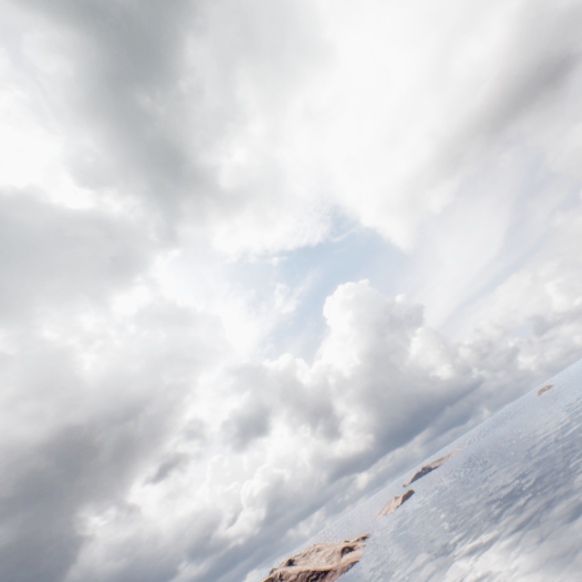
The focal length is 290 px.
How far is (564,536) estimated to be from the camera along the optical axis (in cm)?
3897

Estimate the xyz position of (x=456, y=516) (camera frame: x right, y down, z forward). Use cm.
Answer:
(4413, 6018, 7781)

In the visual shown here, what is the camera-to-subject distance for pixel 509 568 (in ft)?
132

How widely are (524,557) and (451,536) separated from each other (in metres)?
31.7

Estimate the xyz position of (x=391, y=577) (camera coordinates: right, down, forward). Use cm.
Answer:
(2260, 6452, 6544)

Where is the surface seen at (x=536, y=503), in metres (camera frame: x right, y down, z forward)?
(45.53, 39.45, 54.06)

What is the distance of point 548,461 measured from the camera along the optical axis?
71.3 meters

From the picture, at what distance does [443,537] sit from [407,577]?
14.7 meters

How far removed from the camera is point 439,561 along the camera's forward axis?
57281mm

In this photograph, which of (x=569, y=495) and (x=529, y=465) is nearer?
(x=569, y=495)

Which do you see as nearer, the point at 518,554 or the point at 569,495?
the point at 518,554

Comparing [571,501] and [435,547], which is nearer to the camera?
[571,501]

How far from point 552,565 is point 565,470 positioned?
34662mm

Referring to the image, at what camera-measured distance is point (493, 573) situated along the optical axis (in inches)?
1641

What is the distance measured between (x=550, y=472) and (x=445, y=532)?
92.4 ft

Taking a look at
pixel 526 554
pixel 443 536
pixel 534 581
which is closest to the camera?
pixel 534 581

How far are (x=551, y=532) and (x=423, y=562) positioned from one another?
106 feet

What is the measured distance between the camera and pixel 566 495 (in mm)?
49469

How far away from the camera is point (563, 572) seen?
32938mm

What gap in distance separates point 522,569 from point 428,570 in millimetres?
25778

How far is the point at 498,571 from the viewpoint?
41.2m

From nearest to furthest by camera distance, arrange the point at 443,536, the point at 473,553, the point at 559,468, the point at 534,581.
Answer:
the point at 534,581 < the point at 473,553 < the point at 559,468 < the point at 443,536

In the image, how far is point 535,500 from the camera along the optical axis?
55.4 m
